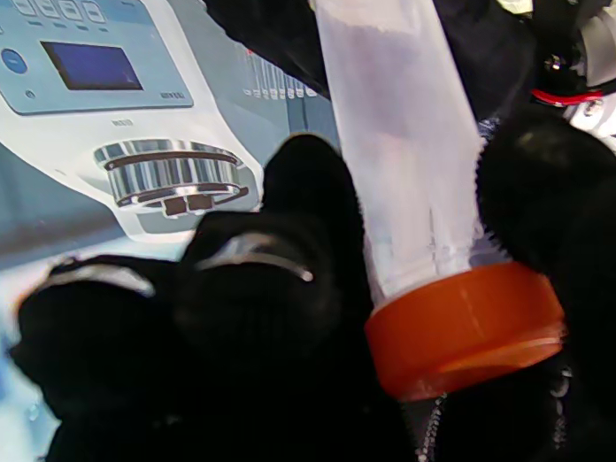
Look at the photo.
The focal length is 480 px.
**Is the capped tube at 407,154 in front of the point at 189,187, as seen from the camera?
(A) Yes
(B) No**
A

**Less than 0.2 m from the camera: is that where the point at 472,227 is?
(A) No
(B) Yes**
B

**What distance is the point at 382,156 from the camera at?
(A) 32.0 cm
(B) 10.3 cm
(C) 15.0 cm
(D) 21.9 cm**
B

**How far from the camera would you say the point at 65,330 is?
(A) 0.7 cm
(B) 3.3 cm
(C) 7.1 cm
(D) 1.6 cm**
C

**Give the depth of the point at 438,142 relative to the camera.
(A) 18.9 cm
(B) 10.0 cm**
B

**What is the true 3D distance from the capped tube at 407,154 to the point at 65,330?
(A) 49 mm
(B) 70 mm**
B

